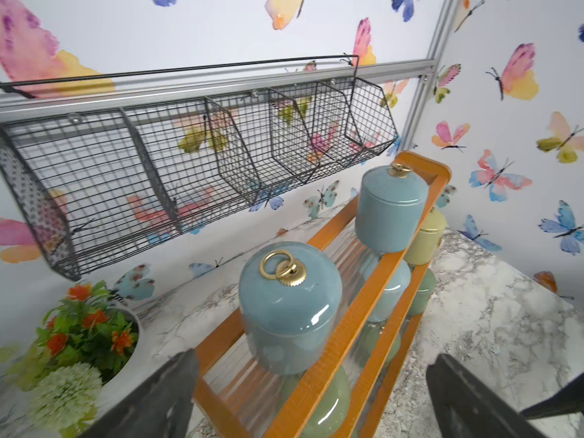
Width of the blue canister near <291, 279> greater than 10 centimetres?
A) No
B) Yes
A
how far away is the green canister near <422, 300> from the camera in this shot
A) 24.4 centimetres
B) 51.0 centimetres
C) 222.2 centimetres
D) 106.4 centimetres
B
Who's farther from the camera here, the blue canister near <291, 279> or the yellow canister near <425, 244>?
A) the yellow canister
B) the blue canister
A
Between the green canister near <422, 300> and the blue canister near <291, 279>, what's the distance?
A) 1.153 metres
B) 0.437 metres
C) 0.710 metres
B
